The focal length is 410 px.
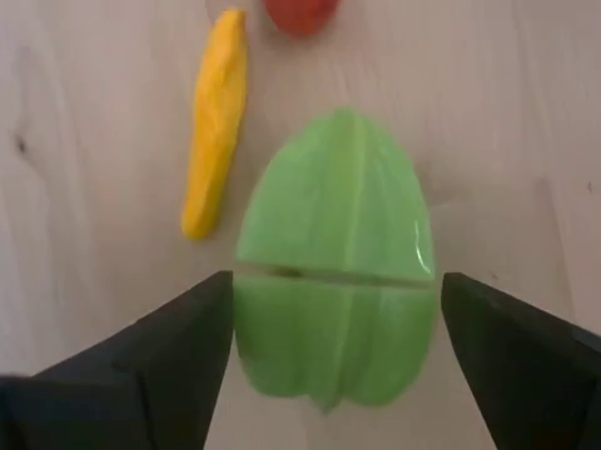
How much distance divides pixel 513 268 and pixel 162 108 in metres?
0.12

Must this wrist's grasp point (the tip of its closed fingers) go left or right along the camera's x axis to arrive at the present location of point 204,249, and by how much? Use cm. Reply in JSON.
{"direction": "left", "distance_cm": 4.2}

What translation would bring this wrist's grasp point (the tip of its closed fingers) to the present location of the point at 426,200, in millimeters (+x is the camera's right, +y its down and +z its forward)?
(26, -25, 17)

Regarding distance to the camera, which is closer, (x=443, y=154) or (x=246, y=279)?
(x=246, y=279)

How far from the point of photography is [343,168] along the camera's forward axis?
0.09m

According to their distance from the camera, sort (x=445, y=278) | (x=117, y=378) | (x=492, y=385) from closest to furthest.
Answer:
1. (x=117, y=378)
2. (x=492, y=385)
3. (x=445, y=278)

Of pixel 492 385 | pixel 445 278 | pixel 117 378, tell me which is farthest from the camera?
pixel 445 278

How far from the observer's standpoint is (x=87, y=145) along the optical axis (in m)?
0.12

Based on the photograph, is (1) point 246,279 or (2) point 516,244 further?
(2) point 516,244

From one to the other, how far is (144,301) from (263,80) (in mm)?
77

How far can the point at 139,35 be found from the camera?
125 mm

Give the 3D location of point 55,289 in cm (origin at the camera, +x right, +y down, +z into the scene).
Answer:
(-7.5, 2.0, 12.5)

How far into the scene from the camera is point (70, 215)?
125 millimetres

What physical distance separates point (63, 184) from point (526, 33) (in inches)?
6.01

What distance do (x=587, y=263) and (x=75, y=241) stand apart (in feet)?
0.53

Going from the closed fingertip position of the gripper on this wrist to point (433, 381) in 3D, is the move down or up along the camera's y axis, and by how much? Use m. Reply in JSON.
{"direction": "down", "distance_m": 0.032}

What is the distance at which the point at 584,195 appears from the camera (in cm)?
12.6

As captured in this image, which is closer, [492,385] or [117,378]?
[117,378]

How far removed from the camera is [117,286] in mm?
126

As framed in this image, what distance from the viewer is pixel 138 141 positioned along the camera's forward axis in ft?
0.41

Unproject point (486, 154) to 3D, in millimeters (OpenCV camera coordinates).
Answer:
(59, -22, 126)

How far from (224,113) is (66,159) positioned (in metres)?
0.05

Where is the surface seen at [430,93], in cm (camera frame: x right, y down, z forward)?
(4.1, -4.1, 12.6)

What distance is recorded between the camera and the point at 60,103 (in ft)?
0.41

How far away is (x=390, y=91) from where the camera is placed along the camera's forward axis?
4.95 inches

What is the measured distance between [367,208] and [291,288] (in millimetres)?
24

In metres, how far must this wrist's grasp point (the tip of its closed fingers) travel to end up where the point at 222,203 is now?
0.05
